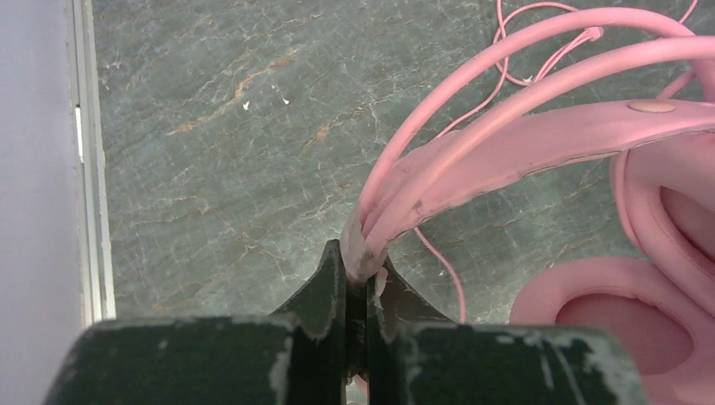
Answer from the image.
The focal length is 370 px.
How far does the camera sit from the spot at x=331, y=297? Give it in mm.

89 millimetres

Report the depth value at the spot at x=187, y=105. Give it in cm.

43 centimetres

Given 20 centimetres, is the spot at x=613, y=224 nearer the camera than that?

no

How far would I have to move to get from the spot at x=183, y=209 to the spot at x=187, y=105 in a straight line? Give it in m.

0.12 metres

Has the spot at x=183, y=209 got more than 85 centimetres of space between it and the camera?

no

